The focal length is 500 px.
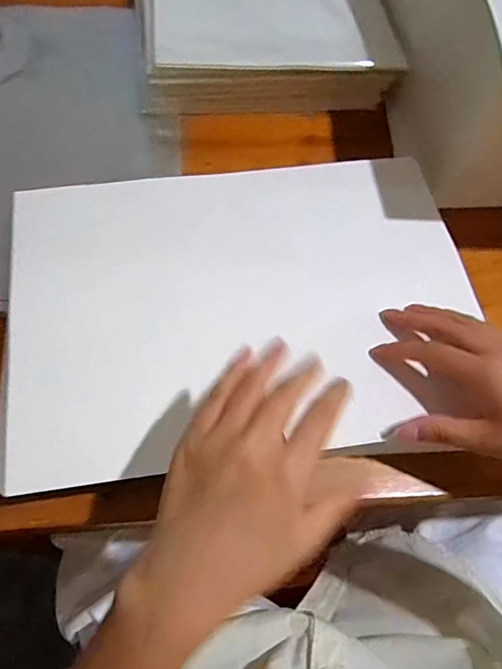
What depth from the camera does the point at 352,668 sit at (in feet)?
1.453

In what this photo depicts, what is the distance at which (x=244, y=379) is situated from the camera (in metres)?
0.286

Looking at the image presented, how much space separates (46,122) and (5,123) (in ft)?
0.152

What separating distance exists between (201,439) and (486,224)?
0.436 meters

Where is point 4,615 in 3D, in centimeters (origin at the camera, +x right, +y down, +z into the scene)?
(-52.8, 59.9, 104.4)

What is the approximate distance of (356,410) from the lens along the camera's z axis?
46.7cm

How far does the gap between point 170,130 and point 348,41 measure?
0.733 feet

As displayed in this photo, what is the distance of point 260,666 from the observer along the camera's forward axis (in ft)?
1.420

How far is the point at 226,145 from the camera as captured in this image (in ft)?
1.785

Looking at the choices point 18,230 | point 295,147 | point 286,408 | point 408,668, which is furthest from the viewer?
point 295,147

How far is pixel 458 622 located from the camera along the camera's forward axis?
504mm

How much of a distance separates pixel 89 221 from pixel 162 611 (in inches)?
12.77

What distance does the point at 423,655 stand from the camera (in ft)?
1.561

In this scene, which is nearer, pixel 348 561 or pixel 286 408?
pixel 286 408

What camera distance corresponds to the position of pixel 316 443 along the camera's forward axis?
0.845 ft

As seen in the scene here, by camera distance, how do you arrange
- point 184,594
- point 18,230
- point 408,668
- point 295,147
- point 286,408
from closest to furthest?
1. point 184,594
2. point 286,408
3. point 18,230
4. point 408,668
5. point 295,147

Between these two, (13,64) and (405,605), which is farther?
(13,64)

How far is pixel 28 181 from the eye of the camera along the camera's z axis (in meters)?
0.572

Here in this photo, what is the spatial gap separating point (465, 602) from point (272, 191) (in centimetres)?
44.5

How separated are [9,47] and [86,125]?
4.83 inches

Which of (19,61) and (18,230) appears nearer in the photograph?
(18,230)

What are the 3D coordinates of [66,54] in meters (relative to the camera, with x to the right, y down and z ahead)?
(-0.222, -0.338, 0.582)

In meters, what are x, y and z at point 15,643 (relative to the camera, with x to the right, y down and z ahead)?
(-0.501, 0.654, 1.036)
